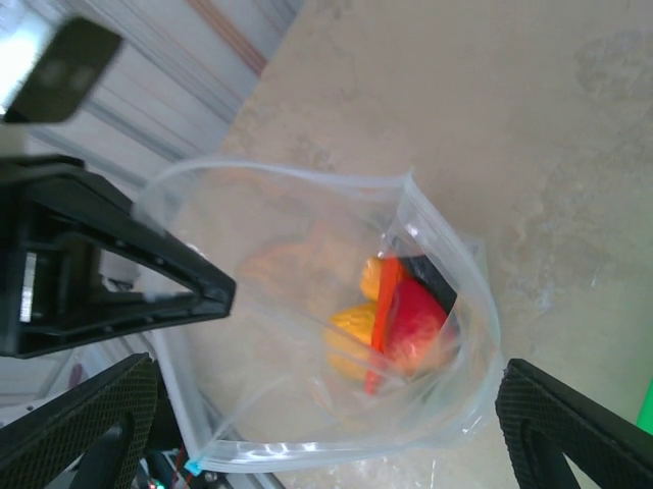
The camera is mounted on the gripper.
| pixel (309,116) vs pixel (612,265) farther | pixel (309,116) |
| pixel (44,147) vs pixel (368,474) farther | pixel (44,147) |
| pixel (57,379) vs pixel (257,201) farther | pixel (57,379) |
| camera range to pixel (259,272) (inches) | 21.0 |
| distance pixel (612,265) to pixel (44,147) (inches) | 27.5 |
